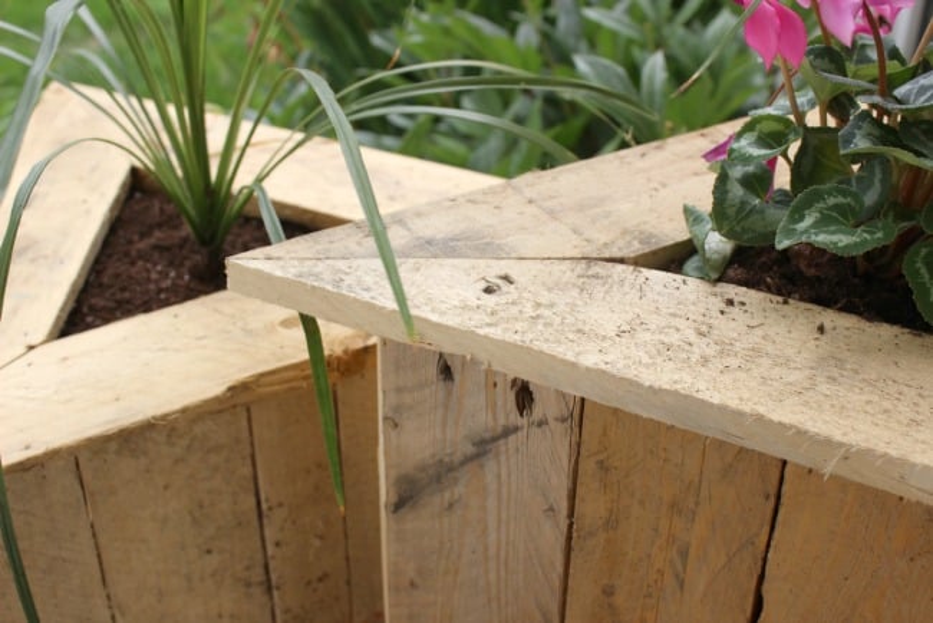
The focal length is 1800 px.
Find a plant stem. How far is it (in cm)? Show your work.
Location: (790, 91)
Opposite edges: (778, 55), (801, 127)
Size in pixels = √((801 - 778)² + (127 - 55)²) = 76 px
True size ≈ 3.6 cm
Depth = focal length × true size / size in pixels = 1800 × 3.6 / 76 = 85.3 cm
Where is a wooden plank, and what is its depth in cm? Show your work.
Location: (549, 213)
Opposite edges: (243, 256), (712, 178)
Size in pixels = √((712 - 243)² + (256 - 178)²) = 475 px
True size ≈ 25.0 cm
Depth = focal length × true size / size in pixels = 1800 × 25.0 / 475 = 94.7 cm
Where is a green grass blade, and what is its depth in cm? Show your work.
Location: (313, 359)
Opposite edges: (259, 184), (342, 511)
Size in pixels = √((342 - 259)² + (511 - 184)²) = 337 px
True size ≈ 16.5 cm
Depth = focal length × true size / size in pixels = 1800 × 16.5 / 337 = 88.1 cm
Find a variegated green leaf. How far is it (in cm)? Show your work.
Location: (833, 223)
Opposite edges: (785, 217), (897, 230)
Size in pixels = √((897 - 785)² + (230 - 217)²) = 113 px
True size ≈ 5.2 cm
Depth = focal length × true size / size in pixels = 1800 × 5.2 / 113 = 82.8 cm
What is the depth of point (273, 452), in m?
1.004
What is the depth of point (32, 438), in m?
0.929
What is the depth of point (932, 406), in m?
0.784
